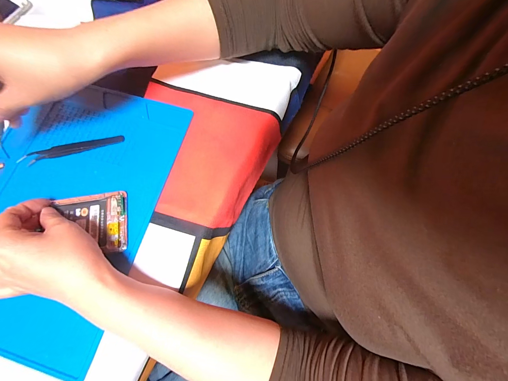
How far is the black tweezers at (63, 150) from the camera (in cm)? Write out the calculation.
Opposite edges: (16, 161), (124, 136)
Actual size across the view ≈ 13.7 cm
Apparent size = sqrt((124 - 16)^2 + (161 - 136)^2) = 111 px
Focal length ≈ 240 px
Depth = focal length * actual size / apparent size = 240 * 13.7 / 111 = 29.6 cm
